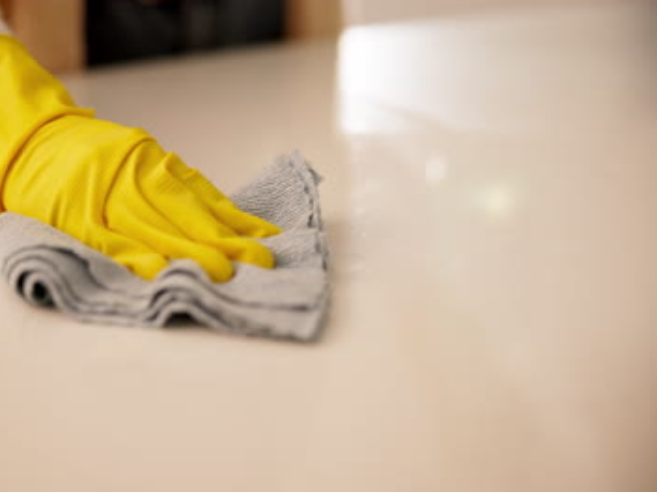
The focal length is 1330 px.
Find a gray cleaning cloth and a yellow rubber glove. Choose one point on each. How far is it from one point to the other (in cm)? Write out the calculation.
Gray cleaning cloth: pixel (183, 280), depth ≈ 79.2 cm
Yellow rubber glove: pixel (79, 168), depth ≈ 88.5 cm
Offset across the image ≈ 10.2 cm
Depth offset = 88.5 - 79.2 = 9.3 cm
Straight-line distance = √(offset across the image² + depth offset²) = √(10.2² + 9.3²) = 13.8 cm
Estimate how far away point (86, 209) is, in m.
0.871
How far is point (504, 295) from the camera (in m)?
0.862
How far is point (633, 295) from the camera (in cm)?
85.7
